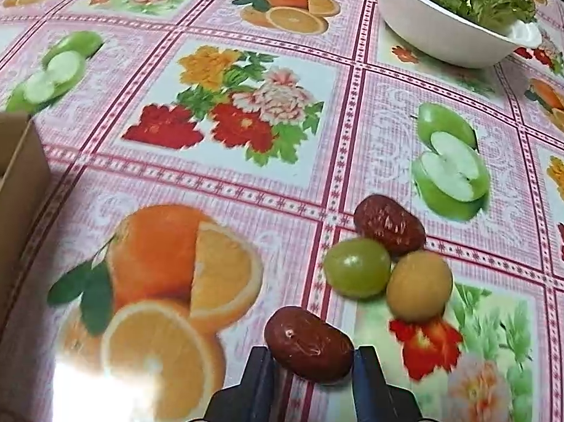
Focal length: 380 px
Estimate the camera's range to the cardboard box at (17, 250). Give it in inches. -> 4.7 in
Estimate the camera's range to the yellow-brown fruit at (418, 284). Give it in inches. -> 5.3 in
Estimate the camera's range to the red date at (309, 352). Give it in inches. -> 4.7 in
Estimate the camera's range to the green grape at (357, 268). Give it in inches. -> 5.4 in
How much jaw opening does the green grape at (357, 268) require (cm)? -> 2.6 cm
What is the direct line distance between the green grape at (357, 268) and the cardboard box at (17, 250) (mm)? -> 137 mm
